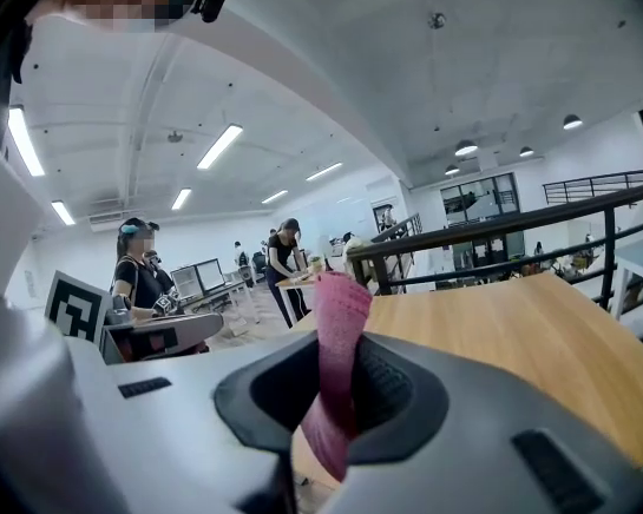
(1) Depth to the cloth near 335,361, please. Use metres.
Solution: 0.09 m
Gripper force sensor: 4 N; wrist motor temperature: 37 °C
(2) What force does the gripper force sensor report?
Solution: 4 N
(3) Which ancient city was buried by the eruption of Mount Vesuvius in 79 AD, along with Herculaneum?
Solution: Pompeii
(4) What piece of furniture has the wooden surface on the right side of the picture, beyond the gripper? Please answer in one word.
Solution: Table
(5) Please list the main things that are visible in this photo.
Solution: Gripper, pink cloth, table, railing, people, monitors, ceiling lights
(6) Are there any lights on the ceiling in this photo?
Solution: Yes, there are several.
